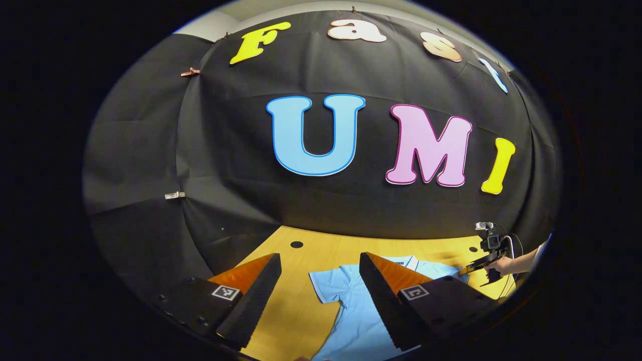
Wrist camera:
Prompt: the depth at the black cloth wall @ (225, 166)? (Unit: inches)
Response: 23.7

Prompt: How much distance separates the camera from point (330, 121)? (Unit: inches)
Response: 18.5

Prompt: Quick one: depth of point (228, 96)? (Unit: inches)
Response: 19.3

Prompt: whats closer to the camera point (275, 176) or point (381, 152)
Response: point (381, 152)

